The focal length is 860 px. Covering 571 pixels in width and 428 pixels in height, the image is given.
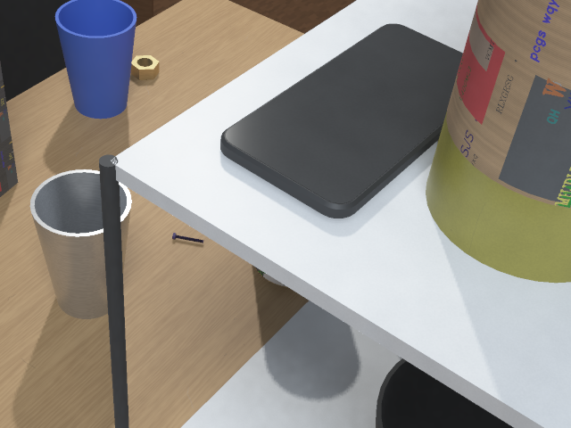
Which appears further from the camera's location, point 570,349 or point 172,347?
point 172,347

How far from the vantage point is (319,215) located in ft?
1.170

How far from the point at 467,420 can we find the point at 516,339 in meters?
0.307

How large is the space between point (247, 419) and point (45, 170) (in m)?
0.319

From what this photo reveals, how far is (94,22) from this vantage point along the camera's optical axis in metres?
0.827

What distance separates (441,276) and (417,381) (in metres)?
0.275

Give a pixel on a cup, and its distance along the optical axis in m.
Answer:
[97,56], 0.779 m

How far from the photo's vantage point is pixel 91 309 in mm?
648

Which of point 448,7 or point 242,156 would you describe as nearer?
point 242,156

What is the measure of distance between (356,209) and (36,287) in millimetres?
394

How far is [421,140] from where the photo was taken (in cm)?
38.8

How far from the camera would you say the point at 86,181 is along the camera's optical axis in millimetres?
634

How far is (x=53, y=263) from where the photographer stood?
61.2cm

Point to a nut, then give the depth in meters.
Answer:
(144, 67), 0.885 meters

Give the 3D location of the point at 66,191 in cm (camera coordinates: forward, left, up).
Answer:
(63.4, 16.2, 1.7)

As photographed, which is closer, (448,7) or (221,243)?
(221,243)

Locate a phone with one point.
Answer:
(350,121)

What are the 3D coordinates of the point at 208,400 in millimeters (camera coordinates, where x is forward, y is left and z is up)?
(604, 54, -132)

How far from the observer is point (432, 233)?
14.01 inches

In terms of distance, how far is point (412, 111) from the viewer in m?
0.403
